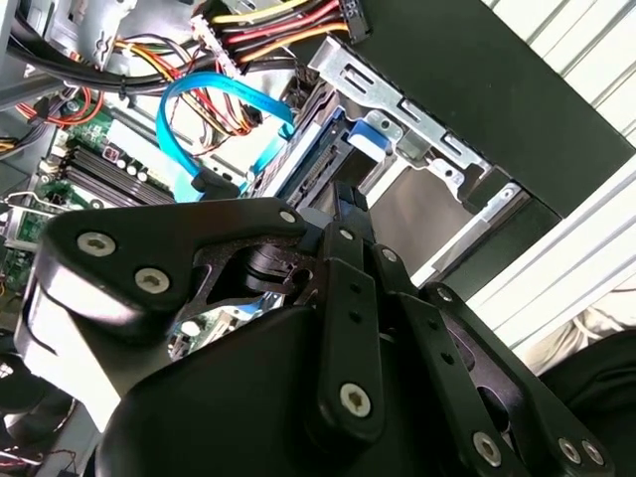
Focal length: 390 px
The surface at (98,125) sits 30.2 cm from the camera.
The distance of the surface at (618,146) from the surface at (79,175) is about 35.0 cm.
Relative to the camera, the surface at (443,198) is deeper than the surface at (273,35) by 10.7 cm.
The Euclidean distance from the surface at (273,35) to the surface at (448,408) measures 12.0 cm.
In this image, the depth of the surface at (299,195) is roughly 18.1 cm.
